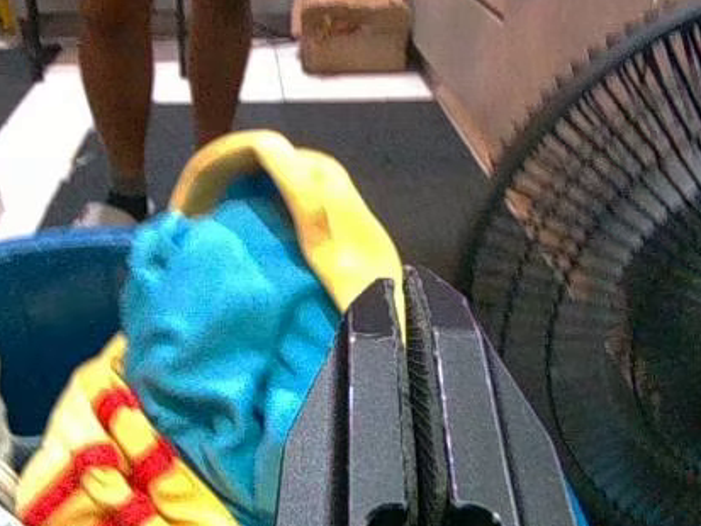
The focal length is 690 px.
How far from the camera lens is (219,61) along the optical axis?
1.189m

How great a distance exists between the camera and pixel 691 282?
34.2 centimetres

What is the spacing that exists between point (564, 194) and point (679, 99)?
6.4 cm

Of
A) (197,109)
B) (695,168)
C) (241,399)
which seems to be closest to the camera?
(241,399)

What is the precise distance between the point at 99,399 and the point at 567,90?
0.238 m

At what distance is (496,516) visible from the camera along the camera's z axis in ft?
0.228

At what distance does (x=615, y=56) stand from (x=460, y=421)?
274mm

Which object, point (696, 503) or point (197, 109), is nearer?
point (696, 503)

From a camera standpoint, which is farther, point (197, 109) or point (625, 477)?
point (197, 109)

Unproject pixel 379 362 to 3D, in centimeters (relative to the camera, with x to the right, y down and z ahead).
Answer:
(0.3, 1.2, 8.5)

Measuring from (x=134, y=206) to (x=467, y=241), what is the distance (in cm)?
100.6

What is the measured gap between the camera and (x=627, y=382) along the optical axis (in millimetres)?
361

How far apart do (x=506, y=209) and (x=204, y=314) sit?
0.156 meters

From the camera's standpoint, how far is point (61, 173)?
4.841 ft

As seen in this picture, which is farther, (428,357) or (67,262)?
(67,262)

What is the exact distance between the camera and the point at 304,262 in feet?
0.869

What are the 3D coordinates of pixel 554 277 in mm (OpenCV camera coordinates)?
(99, 7, 346)

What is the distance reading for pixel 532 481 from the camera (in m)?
0.075

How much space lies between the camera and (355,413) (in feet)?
0.262

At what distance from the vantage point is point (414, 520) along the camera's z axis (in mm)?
72

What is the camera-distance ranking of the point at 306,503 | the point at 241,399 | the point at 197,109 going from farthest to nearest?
the point at 197,109, the point at 241,399, the point at 306,503

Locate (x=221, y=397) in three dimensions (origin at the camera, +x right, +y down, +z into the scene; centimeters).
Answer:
(-4.6, 4.8, 25.1)
